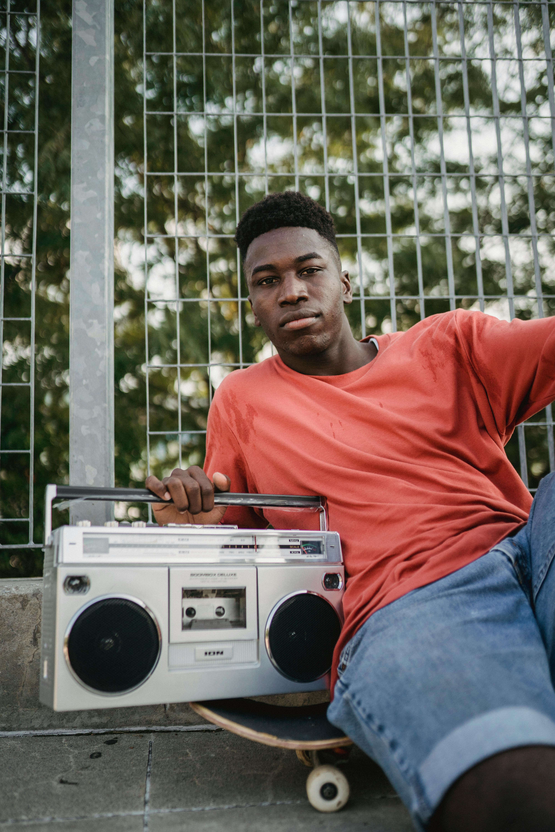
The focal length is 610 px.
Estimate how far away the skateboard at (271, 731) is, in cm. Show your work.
Edges: (196, 701), (334, 811)
Real span ≈ 30.1 cm
Span in the image = √((334 - 196)² + (811 - 701)²) = 176 px
Distance = focal length · real span / span in the image = 610 · 30.1 / 176 = 104.3 cm
